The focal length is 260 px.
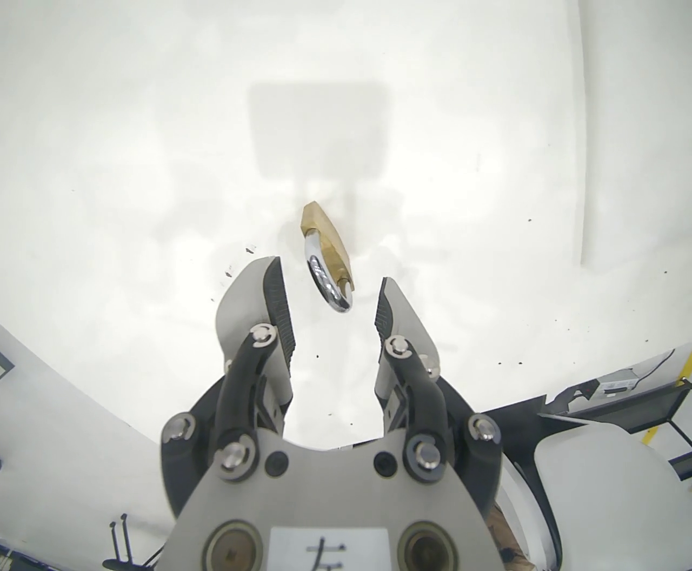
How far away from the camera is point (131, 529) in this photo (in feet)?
6.082

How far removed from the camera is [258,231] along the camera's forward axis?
0.505 feet

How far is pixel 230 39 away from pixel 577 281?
0.846ft

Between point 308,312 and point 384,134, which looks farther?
point 308,312

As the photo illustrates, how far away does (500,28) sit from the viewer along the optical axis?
0.104m

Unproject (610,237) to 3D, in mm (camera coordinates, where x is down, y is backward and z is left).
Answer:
(-33, -162, -185)

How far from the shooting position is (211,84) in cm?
11.3

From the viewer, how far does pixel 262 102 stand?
118 mm

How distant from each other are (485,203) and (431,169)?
0.132 feet

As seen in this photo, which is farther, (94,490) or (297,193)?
(94,490)

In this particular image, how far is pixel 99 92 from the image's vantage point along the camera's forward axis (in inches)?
4.38

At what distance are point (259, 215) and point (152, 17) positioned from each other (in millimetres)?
96

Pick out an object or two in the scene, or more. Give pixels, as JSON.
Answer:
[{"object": "chrome shackle", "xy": [321, 226]}]

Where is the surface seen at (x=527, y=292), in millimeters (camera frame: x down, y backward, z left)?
(5, -186, -142)

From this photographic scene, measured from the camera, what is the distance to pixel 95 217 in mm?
145

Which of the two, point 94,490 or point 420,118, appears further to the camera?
point 94,490

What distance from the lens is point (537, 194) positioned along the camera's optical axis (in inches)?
5.74

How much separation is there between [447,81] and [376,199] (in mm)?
63
